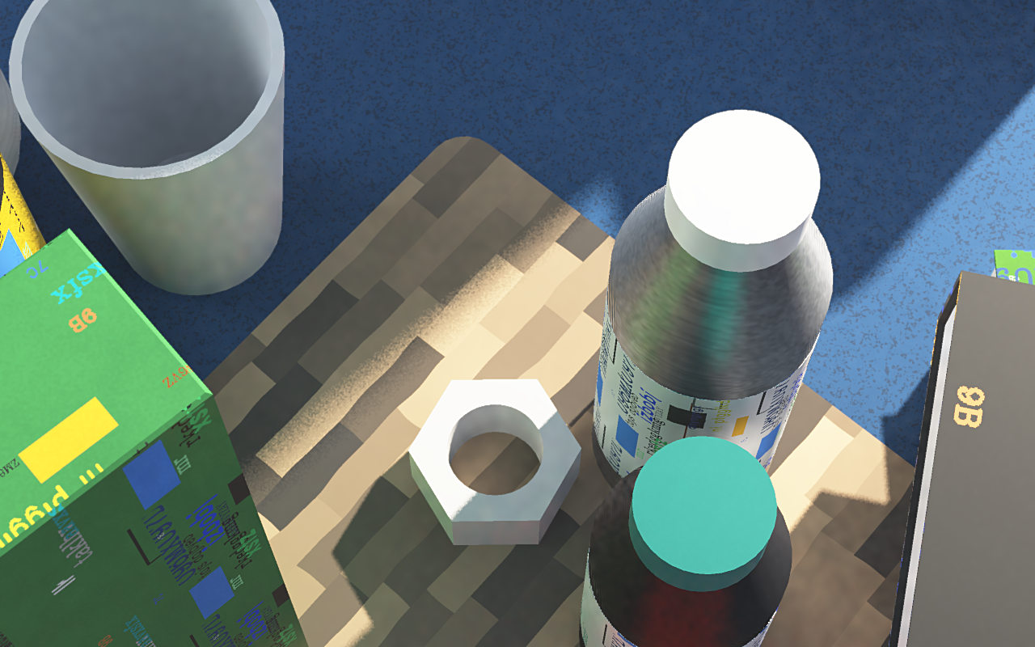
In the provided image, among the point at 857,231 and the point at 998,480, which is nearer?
the point at 998,480

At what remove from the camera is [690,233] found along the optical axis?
38.4 centimetres

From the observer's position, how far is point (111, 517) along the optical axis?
1.101ft

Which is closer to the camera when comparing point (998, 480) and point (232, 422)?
point (998, 480)

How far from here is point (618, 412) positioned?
0.464 metres

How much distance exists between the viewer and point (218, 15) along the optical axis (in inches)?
19.39

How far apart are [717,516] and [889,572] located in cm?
12.2

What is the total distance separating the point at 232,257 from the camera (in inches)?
20.31

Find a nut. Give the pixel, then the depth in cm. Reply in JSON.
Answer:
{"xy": [484, 415], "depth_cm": 50.7}

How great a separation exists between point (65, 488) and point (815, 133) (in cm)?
29.8

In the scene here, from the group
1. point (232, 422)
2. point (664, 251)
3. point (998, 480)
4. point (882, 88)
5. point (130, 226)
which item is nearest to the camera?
point (664, 251)

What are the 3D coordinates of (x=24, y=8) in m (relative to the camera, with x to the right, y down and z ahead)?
(-0.146, -0.093, 0.572)

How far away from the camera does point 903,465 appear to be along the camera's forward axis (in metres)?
0.516

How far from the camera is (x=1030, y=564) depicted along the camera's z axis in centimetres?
43.9

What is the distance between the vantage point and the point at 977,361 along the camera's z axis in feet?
1.505

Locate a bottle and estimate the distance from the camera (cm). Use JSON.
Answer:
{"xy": [686, 552], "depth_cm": 39.6}

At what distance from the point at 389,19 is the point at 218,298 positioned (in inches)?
3.98

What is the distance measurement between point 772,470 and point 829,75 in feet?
0.407

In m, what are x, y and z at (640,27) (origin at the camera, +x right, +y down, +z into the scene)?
(0.036, -0.087, 0.571)
